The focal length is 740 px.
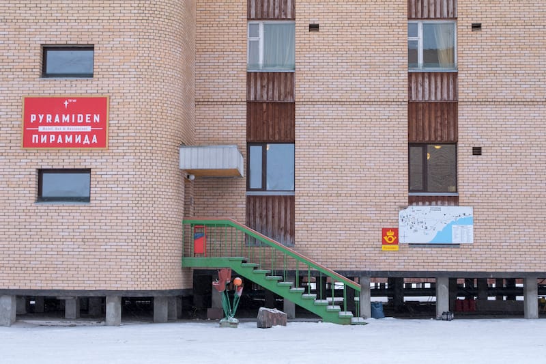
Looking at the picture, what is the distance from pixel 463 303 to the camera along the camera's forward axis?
22641mm

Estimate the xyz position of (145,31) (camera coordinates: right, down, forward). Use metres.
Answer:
(-3.00, -3.52, 17.36)

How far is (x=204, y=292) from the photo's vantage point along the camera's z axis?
21.4 m

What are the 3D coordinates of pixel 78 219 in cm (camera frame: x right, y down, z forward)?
(-442, 85, 1686)

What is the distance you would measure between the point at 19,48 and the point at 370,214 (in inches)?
374

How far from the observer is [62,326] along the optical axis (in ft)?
54.2

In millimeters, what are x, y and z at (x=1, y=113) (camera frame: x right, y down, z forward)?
(-6338, -1591, 17250)

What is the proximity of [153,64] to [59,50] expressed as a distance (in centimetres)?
232

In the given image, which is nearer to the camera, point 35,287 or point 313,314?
point 35,287

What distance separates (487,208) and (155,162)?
27.9ft

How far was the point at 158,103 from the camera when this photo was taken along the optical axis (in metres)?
17.3

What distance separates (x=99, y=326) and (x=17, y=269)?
229cm

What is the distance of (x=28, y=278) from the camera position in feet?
55.1

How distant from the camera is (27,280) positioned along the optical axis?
16781 millimetres

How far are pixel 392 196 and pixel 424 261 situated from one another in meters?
1.85

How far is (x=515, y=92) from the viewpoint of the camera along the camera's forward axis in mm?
19266

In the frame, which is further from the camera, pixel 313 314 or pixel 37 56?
pixel 313 314

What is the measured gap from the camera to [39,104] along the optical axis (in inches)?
679

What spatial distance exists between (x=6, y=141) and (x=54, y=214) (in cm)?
208

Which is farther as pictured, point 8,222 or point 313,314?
point 313,314

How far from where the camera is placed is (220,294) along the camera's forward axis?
19.0 meters
